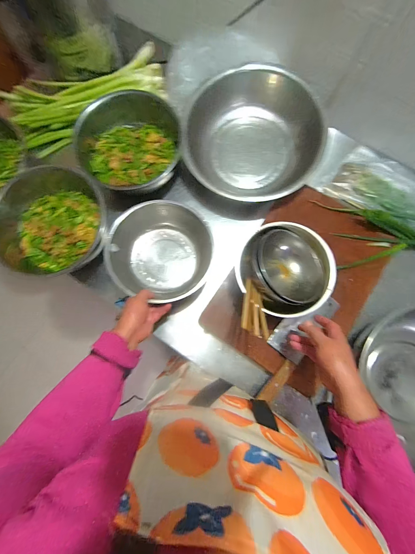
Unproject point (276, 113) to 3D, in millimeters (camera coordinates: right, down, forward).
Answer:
(185, -436, 609)

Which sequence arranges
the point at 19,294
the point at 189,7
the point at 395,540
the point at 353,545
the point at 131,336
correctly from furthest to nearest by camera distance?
the point at 19,294 > the point at 189,7 > the point at 131,336 > the point at 395,540 > the point at 353,545

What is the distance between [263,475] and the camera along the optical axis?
0.225m

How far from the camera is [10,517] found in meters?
0.486

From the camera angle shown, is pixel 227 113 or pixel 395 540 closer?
pixel 395 540

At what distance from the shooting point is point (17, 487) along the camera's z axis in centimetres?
50.4

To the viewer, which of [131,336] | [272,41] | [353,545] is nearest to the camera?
[353,545]

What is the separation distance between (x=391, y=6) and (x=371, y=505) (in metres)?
0.826

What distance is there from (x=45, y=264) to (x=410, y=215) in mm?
941

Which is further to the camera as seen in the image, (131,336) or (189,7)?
(189,7)

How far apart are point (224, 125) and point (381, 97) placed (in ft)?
1.291

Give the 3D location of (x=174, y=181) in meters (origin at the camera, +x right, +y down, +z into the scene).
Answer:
(-0.096, -0.277, 0.663)

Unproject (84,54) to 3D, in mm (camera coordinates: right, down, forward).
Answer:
(-353, -638, 652)

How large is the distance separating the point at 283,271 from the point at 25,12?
91.1cm

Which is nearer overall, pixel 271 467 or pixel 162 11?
pixel 271 467

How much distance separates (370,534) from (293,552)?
105 mm

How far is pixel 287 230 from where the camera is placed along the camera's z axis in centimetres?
50.3

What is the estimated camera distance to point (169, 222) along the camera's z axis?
0.578 m

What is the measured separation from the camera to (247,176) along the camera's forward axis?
67.2cm

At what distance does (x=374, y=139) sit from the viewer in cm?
65.2

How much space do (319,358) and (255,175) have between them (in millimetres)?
525

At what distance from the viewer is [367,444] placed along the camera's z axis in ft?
1.007

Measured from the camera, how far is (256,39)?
555 mm
